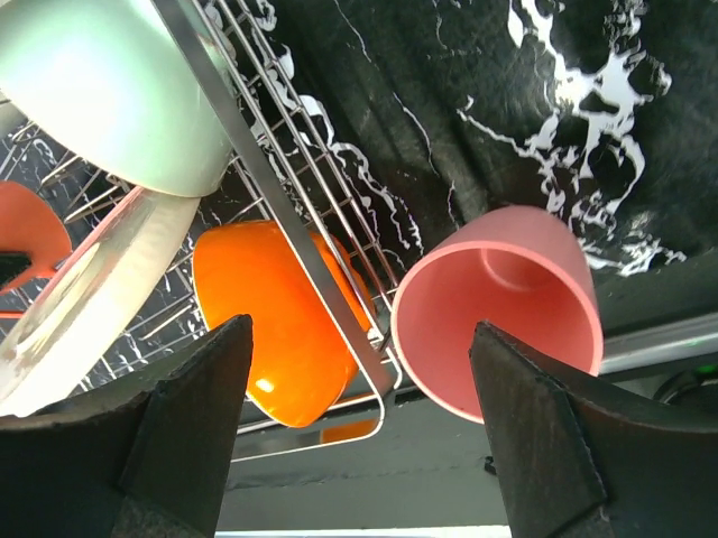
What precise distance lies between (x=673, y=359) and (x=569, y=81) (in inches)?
6.22

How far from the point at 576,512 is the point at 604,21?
0.21 meters

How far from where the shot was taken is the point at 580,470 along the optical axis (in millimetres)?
73

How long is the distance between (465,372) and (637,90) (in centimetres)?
15.4

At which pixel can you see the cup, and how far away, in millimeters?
(494,308), 245 millimeters

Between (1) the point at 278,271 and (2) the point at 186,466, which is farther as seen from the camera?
(1) the point at 278,271

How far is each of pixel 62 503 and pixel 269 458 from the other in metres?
0.40

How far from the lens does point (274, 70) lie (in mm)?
277

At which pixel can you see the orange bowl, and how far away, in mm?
[281, 325], 194 mm

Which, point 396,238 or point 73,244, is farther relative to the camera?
point 73,244

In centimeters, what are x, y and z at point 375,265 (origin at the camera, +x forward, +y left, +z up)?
(29.8, -0.8, 0.6)

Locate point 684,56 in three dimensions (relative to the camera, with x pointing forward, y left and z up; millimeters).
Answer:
(190, -141, 95)

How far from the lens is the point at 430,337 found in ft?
0.65

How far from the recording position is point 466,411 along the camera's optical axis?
18.1cm

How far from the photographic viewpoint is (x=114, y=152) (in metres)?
0.18

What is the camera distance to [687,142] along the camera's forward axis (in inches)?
7.92

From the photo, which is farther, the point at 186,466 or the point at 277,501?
the point at 277,501

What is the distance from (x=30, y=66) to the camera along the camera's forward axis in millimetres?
168

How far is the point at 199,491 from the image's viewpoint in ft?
0.34
